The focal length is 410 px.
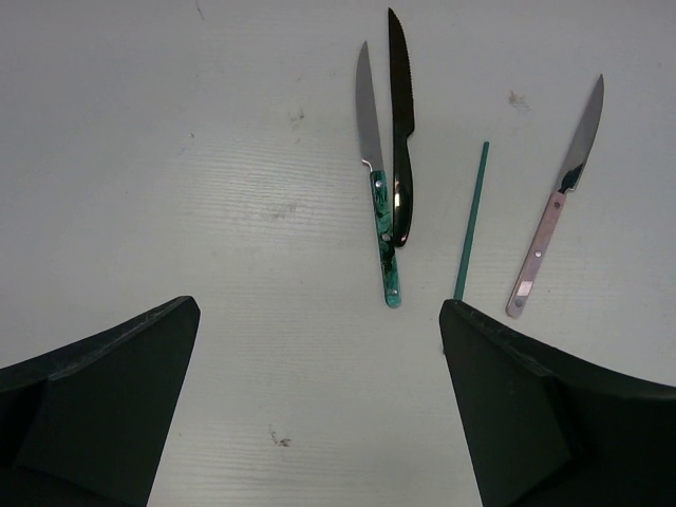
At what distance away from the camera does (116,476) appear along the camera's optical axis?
96 mm

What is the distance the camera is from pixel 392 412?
1.098 feet

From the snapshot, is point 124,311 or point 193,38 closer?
point 124,311

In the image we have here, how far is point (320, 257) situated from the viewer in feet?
1.134

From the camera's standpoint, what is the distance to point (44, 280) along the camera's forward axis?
0.337 metres

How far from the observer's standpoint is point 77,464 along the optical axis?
8.1 centimetres

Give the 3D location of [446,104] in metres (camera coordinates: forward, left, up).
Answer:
(0.363, -0.099, 0.138)

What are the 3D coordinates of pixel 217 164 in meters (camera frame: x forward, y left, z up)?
(0.351, 0.099, 0.082)

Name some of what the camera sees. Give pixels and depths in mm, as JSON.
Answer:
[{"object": "pink-handled knife", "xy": [555, 206], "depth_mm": 355}, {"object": "green-handled knife", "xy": [377, 180], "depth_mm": 348}, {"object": "black knife", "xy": [400, 127], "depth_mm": 356}, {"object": "green stick", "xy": [472, 222], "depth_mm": 352}]

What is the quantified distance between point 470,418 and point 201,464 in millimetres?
279

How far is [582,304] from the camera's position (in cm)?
34.8

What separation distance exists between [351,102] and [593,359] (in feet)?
0.986

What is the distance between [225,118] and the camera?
355mm

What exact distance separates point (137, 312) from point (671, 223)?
1.519 ft

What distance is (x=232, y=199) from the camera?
13.72 inches

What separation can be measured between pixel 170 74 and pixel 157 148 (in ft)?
0.222

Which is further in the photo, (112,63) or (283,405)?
(112,63)
